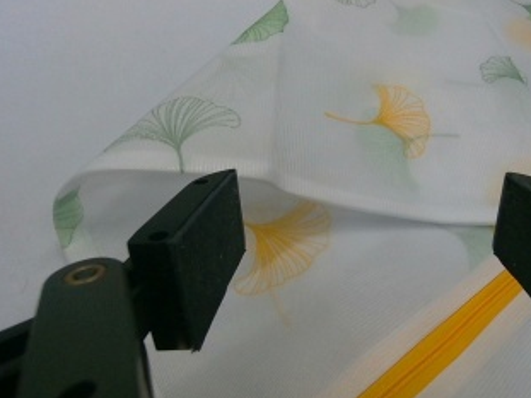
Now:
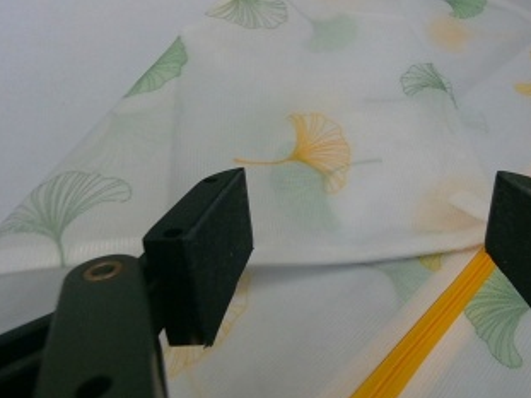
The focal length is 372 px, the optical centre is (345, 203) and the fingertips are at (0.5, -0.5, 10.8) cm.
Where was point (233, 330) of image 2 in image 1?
[314, 263]
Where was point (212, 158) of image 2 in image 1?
[307, 108]
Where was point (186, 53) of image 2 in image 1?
[288, 15]
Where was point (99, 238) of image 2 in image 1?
[213, 154]
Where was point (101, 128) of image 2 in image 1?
[213, 66]
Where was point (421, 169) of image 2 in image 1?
[498, 149]
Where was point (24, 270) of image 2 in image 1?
[148, 170]
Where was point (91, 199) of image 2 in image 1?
[205, 121]
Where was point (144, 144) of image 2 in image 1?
[251, 83]
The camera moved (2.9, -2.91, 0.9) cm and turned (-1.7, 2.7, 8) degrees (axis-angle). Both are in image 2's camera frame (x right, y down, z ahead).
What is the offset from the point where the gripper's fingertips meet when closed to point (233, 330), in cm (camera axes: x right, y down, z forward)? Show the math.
Match in image 1: (314, 263)
Lens distortion: small
Without the rotation = (314, 263) rotated by (1.7, -2.7, -8) degrees = (304, 257)
Parallax in y = 257 - 330 = -73 px
Pixels from centre = 257 - 203 = 54 px
Depth = (focal length · move down - pixels from centre · move ahead) / parallax = (372 · (-2.91) - 54 · 0.9) / (-73) = (-1082.52 - 48.6) / (-73) = -1131.12 / (-73) = 15.5 cm
Right of the camera = (x - centre x) · depth / focal length = (233 - 345) · 15.5 / 372 = -4.7 cm
Down from the camera = (y - centre y) · depth / focal length = (330 - 203) · 15.5 / 372 = 5.3 cm
From the fingertips = (right, down, depth) - fingertips = (-4.7, 5.3, 15.5) - (0.5, -0.5, 10.8) = (-5.2, 5.8, 4.7) cm
Between the fingers? no
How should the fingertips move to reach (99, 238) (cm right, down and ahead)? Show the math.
Match in image 1: (213, 154)
Lens distortion: small
Without the rotation = (213, 154) rotated by (1.7, -2.7, -8) degrees = (186, 162)
Parallax in x = 186 - 99 = 87 px
Pixels from centre = 186 - 345 = -159 px
Depth = (focal length · move right - pixels from centre · move ahead) / parallax = (372 · 2.9 - (-159) · 0.9) / 87 = (1078.8 - (-143.1)) / 87 = 1221.9 / 87 = 14.0 cm
Right of the camera = (x - centre x) · depth / focal length = (99 - 345) · 14.0 / 372 = -9.3 cm
Down from the camera = (y - centre y) · depth / focal length = (238 - 203) · 14.0 / 372 = 1.3 cm
From the fingertips = (right, down, depth) - fingertips = (-9.3, 1.3, 14.0) - (0.5, -0.5, 10.8) = (-9.8, 1.8, 3.2) cm
Between the fingers? no
